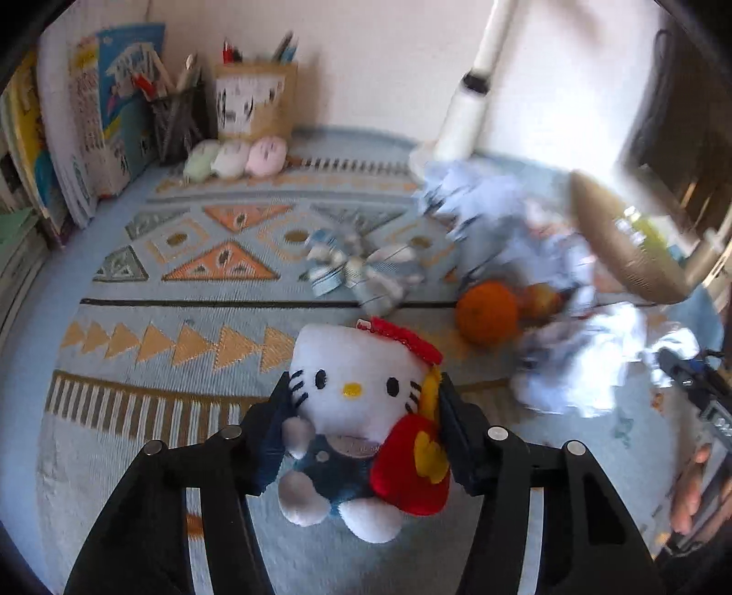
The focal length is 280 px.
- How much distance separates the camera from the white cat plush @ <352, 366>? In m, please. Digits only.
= 0.10
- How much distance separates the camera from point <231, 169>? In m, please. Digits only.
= 0.24
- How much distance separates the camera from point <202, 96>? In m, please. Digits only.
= 0.24
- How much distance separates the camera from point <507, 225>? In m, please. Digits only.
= 0.17
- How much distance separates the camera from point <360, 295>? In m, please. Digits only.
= 0.18
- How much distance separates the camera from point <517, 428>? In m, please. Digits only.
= 0.14
